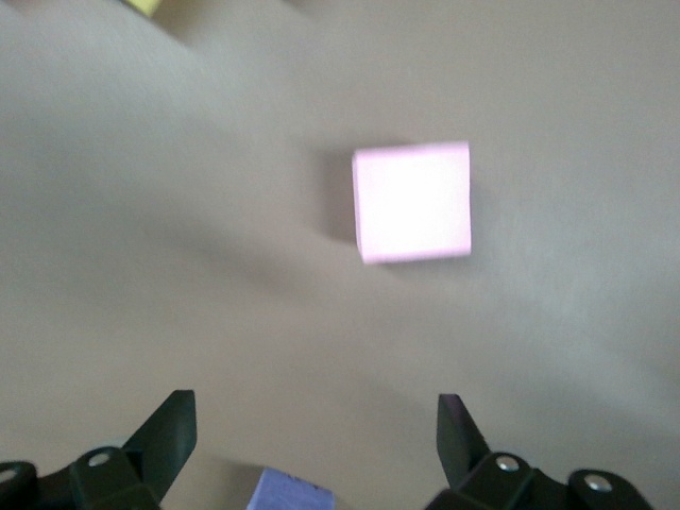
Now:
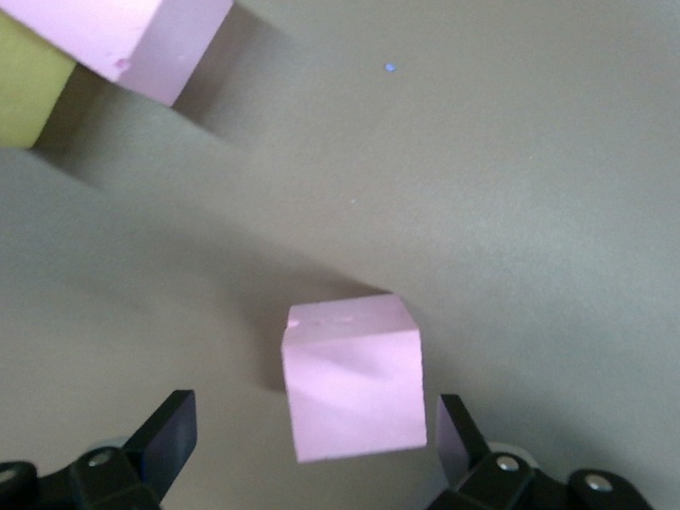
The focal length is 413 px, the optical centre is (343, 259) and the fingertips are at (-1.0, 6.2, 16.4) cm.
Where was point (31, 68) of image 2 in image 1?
out of view
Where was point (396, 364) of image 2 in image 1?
[449, 178]
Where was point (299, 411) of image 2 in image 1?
[365, 211]
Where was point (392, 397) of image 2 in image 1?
[445, 207]
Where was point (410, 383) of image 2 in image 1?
[460, 195]
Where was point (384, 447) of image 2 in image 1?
[435, 251]
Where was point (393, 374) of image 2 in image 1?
[446, 186]
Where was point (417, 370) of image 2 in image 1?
[465, 184]
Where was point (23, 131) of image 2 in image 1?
out of view
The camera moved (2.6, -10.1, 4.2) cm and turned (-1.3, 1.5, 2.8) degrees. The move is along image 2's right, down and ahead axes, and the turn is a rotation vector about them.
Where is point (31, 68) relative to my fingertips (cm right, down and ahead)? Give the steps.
In image 1: out of view, so can't triangulate
Depth ≈ 19.0 cm
Right of the camera ≈ -14.5 cm
Down from the camera ≈ -8.9 cm
From the fingertips = (right, down, depth) - fingertips = (-14.5, -8.9, 19.0) - (-1.0, 6.2, 16.4) = (-13.5, -15.1, 2.6) cm
Between the fingers? no
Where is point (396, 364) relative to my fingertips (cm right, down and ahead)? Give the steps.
In image 1: (449, 178)
Lens distortion: small
Corrected for the turn = (449, 178) rotated by (1.3, -1.5, -2.8) degrees = (434, 164)
Parallax in y = 164 - 364 = -200 px
Pixels from centre = 164 - 259 = -95 px
Depth = (focal length · move down - pixels from centre · move ahead) / parallax = (413 · (-10.1) - (-95) · 4.2) / (-200) = (-4171.3 - (-399)) / (-200) = -3772.3 / (-200) = 18.9 cm
Right of the camera = (x - centre x) · depth / focal length = (396 - 343) · 18.9 / 413 = 2.4 cm
Down from the camera = (y - centre y) · depth / focal length = (364 - 259) · 18.9 / 413 = 4.8 cm
From the fingertips = (right, down, depth) - fingertips = (2.4, 4.8, 18.9) - (-1.0, 6.2, 16.4) = (3.4, -1.4, 2.5) cm
Between the fingers? no
